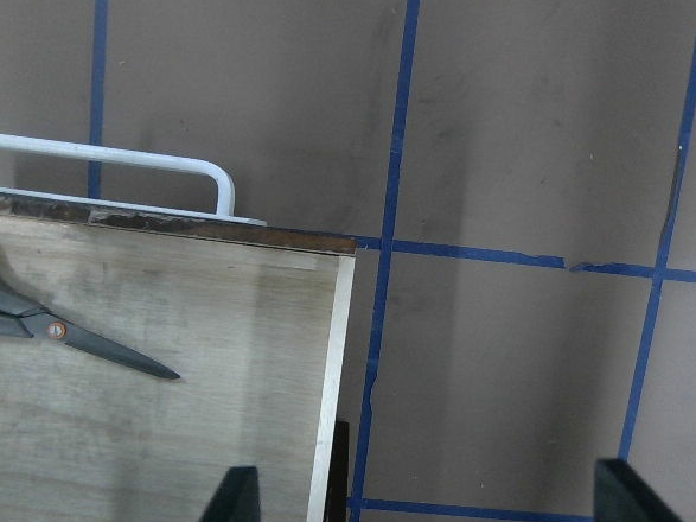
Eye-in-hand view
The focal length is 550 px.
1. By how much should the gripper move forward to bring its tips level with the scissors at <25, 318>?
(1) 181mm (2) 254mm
(1)
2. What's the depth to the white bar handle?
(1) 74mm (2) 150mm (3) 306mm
(3)
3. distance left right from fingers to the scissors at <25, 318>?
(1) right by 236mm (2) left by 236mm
(2)
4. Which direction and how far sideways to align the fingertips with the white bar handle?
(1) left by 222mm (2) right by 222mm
(1)
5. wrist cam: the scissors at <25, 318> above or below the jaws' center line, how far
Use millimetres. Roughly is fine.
Up by 11mm
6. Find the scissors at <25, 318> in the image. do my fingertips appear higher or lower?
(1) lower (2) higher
(1)
